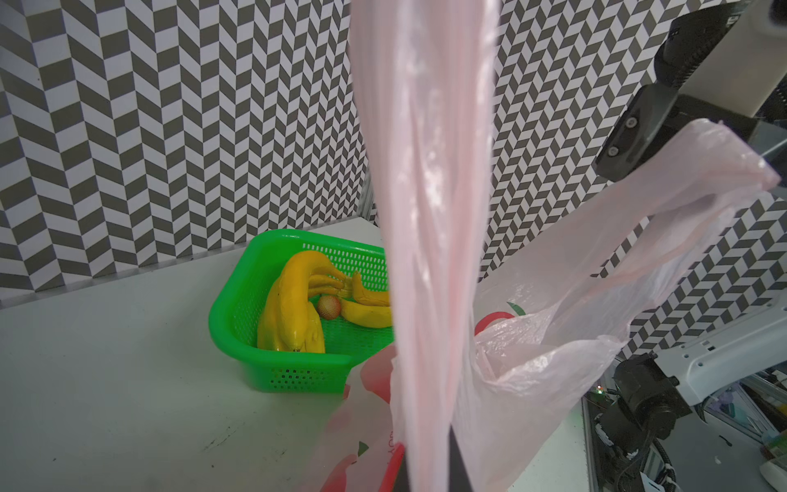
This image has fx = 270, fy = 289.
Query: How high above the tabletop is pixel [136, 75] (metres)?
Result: 0.242 m.
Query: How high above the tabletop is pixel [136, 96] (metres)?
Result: 0.219 m.
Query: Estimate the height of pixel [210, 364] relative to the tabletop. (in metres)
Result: 0.000 m.
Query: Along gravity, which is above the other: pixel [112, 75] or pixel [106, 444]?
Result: Pixel [112, 75].
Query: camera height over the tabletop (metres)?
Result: 0.340 m.
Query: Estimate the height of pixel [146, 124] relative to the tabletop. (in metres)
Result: 0.189 m.
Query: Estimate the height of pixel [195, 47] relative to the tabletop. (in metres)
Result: 0.287 m.
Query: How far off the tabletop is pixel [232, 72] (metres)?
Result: 0.271 m.
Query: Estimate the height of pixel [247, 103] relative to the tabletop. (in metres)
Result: 0.235 m.
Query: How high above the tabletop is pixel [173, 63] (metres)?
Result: 0.264 m.
